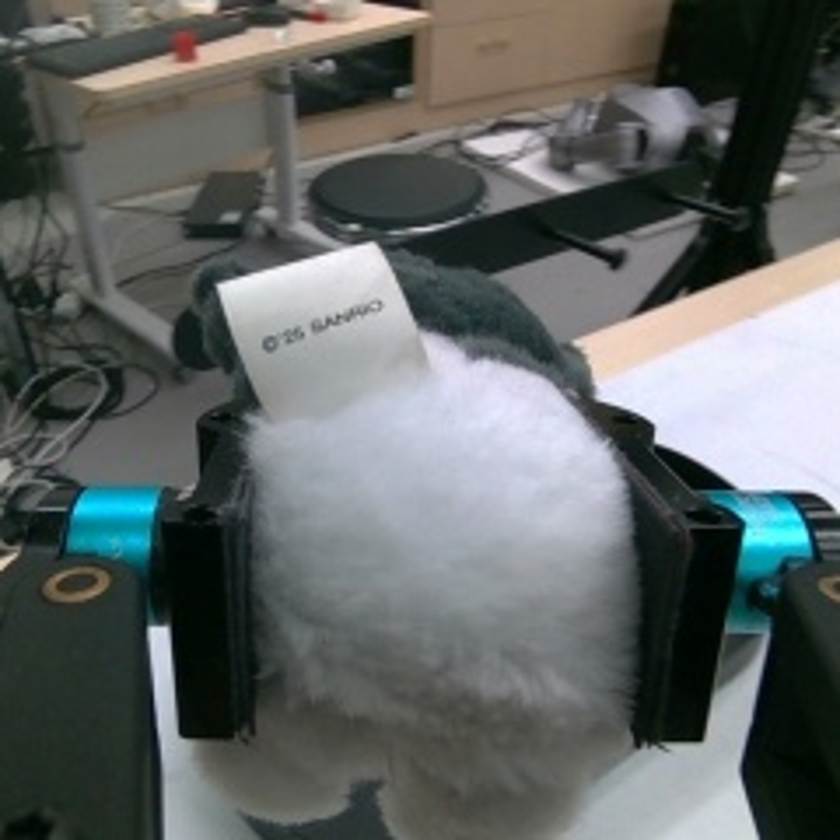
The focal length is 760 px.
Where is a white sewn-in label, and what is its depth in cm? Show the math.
Pixel: (323, 330)
Opposite edges: (244, 358), (404, 305)
Size in pixels = √((404 - 244)² + (358 - 305)²) = 169 px
Actual size ≈ 2.1 cm
Distance from the camera = focal length × actual size / size in pixels = 760 × 2.1 / 169 = 9.4 cm
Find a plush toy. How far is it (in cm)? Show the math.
Pixel: (442, 565)
Opposite edges: (254, 524), (634, 584)
Size in pixels = √((634 - 254)² + (584 - 524)²) = 385 px
Actual size ≈ 4.1 cm
Distance from the camera = focal length × actual size / size in pixels = 760 × 4.1 / 385 = 8.1 cm
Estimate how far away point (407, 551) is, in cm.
7.9
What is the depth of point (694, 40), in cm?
285.2
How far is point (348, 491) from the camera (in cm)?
8.2
